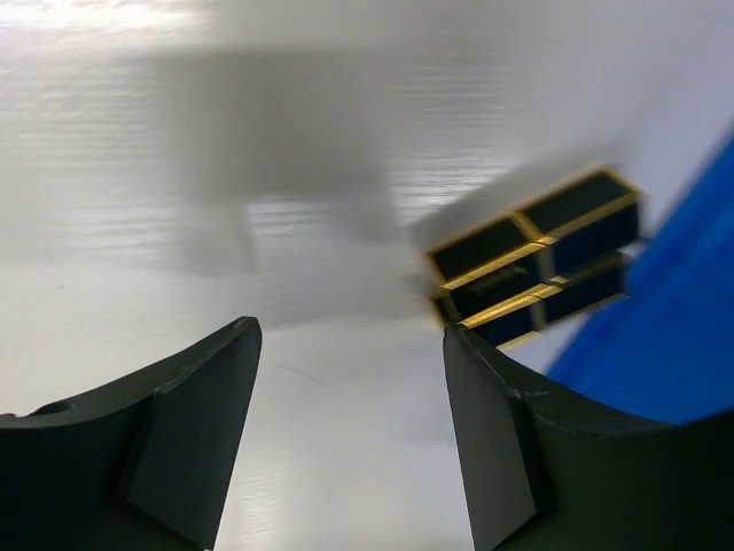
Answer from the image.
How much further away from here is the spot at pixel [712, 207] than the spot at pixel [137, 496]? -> Depth difference is 10.0 cm.
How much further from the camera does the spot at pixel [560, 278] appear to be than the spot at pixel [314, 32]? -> Approximately 4.4 cm.
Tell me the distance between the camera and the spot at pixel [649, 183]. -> That's 17.1 cm.
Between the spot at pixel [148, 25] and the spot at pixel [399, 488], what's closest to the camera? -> The spot at pixel [148, 25] is the nearer one.
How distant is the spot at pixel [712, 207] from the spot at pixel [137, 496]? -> Just about 20.7 cm.
